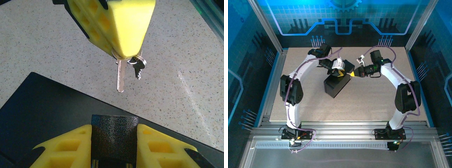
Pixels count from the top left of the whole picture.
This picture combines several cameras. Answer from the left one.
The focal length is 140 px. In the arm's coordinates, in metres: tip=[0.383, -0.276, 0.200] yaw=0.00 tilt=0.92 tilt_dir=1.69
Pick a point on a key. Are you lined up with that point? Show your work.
Key: pixel (121, 75)
Going straight down, the gripper lands at: (113, 133)
Offset right in the picture: about 0.008 m
Offset up in the picture: about 0.036 m
Picture right, in the arm's axes = (cos(yaw), sin(yaw)) = (cos(0.00), sin(0.00)) = (1.000, 0.000)
Picture up, in the arm's axes = (-sin(yaw), cos(yaw)) = (0.000, 1.000)
Move = offset right * picture right + offset up * picture up = 0.008 * (1.000, 0.000) + 0.036 * (0.000, 1.000) = (0.008, 0.036) m
Target = tip + move = (0.383, -0.276) + (0.008, 0.036) = (0.391, -0.240) m
Distance to move = sqrt(0.008^2 + 0.036^2) = 0.037 m
Lined up (within 0.02 m)? 0.037 >= 0.02, so no
